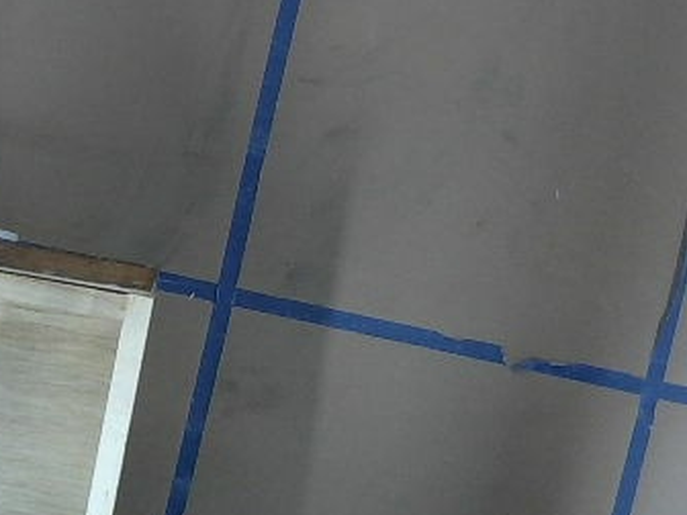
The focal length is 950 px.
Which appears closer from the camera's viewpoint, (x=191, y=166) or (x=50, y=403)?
(x=50, y=403)

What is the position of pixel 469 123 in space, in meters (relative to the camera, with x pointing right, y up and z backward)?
(0.066, 0.071, -0.513)

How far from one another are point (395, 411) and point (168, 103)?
8.06 inches

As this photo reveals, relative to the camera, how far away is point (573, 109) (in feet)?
1.709

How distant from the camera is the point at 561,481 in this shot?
1.745 feet

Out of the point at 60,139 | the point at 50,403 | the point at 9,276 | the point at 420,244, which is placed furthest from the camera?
the point at 420,244

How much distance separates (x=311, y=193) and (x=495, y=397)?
5.87 inches

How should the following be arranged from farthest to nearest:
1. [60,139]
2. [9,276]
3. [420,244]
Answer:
[420,244] → [60,139] → [9,276]

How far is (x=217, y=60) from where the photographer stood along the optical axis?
1.611ft

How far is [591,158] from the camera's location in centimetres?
52.4

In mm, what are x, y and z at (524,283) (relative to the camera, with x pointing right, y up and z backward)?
(97, -14, -522)

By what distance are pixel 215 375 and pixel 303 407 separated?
0.165 ft

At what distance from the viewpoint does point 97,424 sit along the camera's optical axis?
37.9 centimetres

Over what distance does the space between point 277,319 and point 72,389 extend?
0.148 metres

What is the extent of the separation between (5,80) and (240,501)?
0.837 ft

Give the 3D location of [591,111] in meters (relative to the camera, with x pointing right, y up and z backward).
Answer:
(0.132, 0.079, -0.523)

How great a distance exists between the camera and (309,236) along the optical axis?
19.82 inches

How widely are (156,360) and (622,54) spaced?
0.979 ft

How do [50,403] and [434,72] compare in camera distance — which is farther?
[434,72]

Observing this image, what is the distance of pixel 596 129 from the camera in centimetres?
52.3

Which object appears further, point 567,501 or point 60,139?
point 567,501

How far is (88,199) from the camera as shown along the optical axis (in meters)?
0.485

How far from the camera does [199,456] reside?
501 mm
